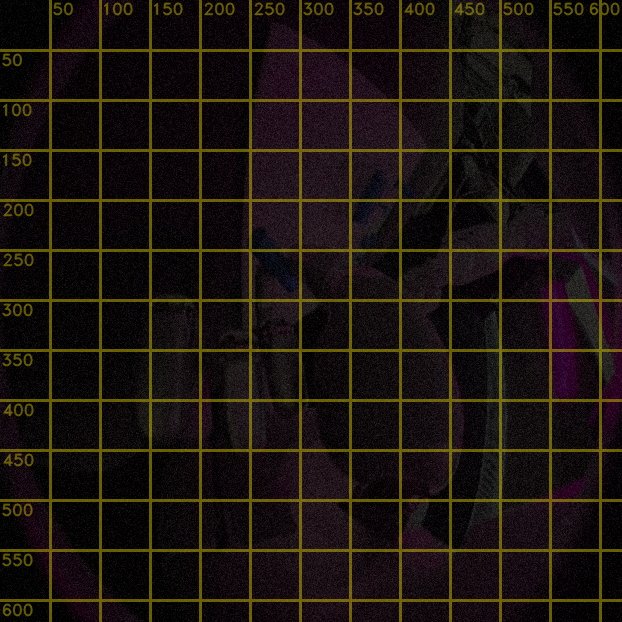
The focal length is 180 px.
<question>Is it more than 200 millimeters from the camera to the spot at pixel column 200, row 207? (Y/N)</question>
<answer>N</answer>
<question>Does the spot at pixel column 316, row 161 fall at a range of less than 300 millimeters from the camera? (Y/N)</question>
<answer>Y</answer>
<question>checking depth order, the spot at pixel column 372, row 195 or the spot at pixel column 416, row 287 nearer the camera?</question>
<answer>The spot at pixel column 372, row 195</answer>
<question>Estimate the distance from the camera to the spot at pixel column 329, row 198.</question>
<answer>186 millimeters</answer>
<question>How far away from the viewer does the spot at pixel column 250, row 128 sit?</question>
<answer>82 millimeters</answer>
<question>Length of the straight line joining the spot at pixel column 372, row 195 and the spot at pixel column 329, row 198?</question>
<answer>56 millimeters</answer>
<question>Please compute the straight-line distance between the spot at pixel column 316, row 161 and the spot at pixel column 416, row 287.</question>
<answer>368 millimeters</answer>
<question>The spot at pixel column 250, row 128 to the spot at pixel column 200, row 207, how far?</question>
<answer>53 millimeters</answer>
